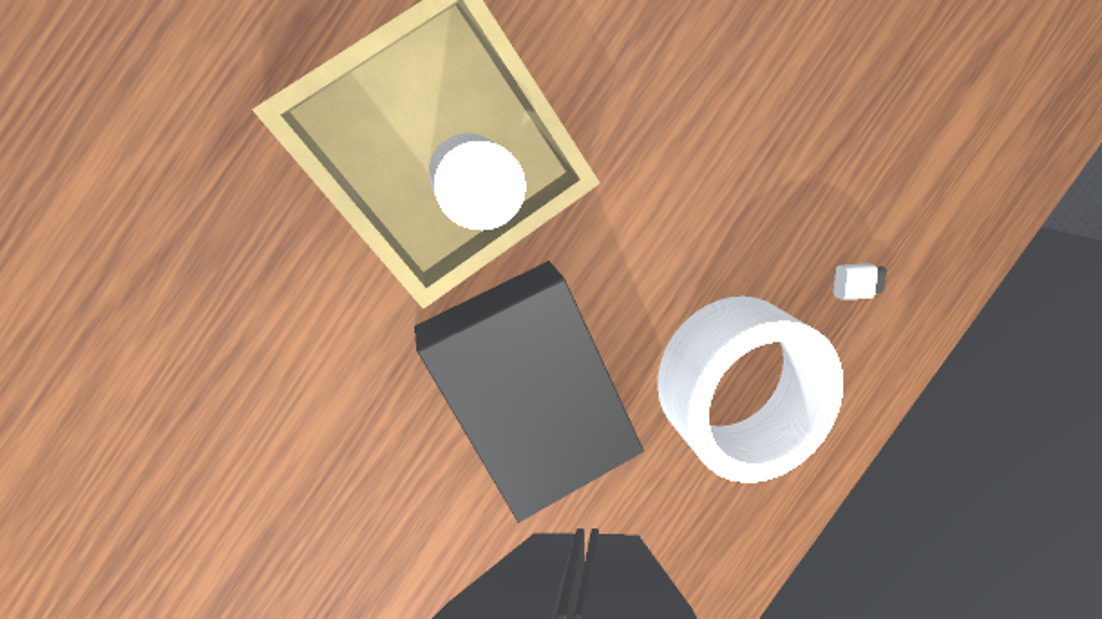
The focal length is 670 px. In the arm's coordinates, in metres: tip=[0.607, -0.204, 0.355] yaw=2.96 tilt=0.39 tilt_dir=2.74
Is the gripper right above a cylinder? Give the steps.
Cylinder: at (476, 181)
Spot straight below the gripper: (442, 206)
Error right in the picture ≈ 0.013 m
Error up in the picture ≈ 0.019 m
Picture right, in the arm's axes = (cos(yaw), sin(yaw)) = (cos(2.96), sin(2.96)) = (-0.984, 0.181)
Picture up, in the arm's axes = (-sin(yaw), cos(yaw)) = (-0.181, -0.984)
Move = error right × picture right + error up × picture up = 0.013 × (-0.984, 0.181) + 0.019 × (-0.181, -0.984) = (-0.016, -0.016) m
New position = tip + move = (0.607, -0.204) + (-0.016, -0.016) = (0.591, -0.220) m
Distance to move = √((-0.016)² + (-0.016)²) = 0.023 m
Lined up (within 0.02 m)? 0.023 ≥ 0.02, so no
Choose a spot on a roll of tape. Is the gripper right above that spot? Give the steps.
Roll of tape: at (782, 415)
Spot straight below the gripper: (442, 206)
Error right in the picture ≈ 0.194 m
Error up in the picture ≈ -0.143 m
Picture right, in the arm's axes = (cos(yaw), sin(yaw)) = (cos(2.96), sin(2.96)) = (-0.984, 0.181)
Picture up, in the arm's axes = (-sin(yaw), cos(yaw)) = (-0.181, -0.984)
Move = error right × picture right + error up × picture up = 0.194 × (-0.984, 0.181) + (-0.143) × (-0.181, -0.984) = (-0.165, 0.176) m
New position = tip + move = (0.607, -0.204) + (-0.165, 0.176) = (0.442, -0.028) m
Distance to move = √((-0.165)² + 0.176²) = 0.241 m
Lined up (within 0.02 m)? 0.241 ≥ 0.02, so no
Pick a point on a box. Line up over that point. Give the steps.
Box: at (529, 390)
Spot straight below the gripper: (442, 206)
Error right in the picture ≈ 0.032 m
Error up in the picture ≈ -0.091 m
Picture right, in the arm's axes = (cos(yaw), sin(yaw)) = (cos(2.96), sin(2.96)) = (-0.984, 0.181)
Picture up, in the arm's axes = (-sin(yaw), cos(yaw)) = (-0.181, -0.984)
Move = error right × picture right + error up × picture up = 0.032 × (-0.984, 0.181) + (-0.091) × (-0.181, -0.984) = (-0.015, 0.095) m
New position = tip + move = (0.607, -0.204) + (-0.015, 0.095) = (0.592, -0.109) m
Distance to move = √((-0.015)² + 0.095²) = 0.096 m
Already lined up (within 0.02 m)? 0.096 ≥ 0.02, so no
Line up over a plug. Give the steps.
Plug: at (858, 281)
Spot straight below the gripper: (442, 206)
Error right in the picture ≈ 0.248 m
Error up in the picture ≈ -0.063 m
Picture right, in the arm's axes = (cos(yaw), sin(yaw)) = (cos(2.96), sin(2.96)) = (-0.984, 0.181)
Picture up, in the arm's axes = (-sin(yaw), cos(yaw)) = (-0.181, -0.984)
Move = error right × picture right + error up × picture up = 0.248 × (-0.984, 0.181) + (-0.063) × (-0.181, -0.984) = (-0.233, 0.107) m
New position = tip + move = (0.607, -0.204) + (-0.233, 0.107) = (0.374, -0.097) m
Distance to move = √((-0.233)² + 0.107²) = 0.256 m
Already lined up (within 0.02 m)? 0.256 ≥ 0.02, so no
